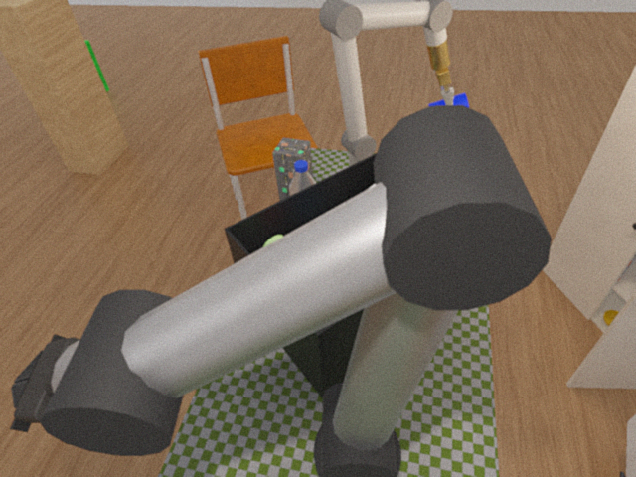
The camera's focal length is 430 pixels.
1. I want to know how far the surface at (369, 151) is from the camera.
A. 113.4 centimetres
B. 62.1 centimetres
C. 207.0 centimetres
A
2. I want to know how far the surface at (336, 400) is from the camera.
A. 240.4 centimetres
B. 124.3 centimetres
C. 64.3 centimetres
C
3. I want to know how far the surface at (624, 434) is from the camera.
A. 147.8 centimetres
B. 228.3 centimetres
A
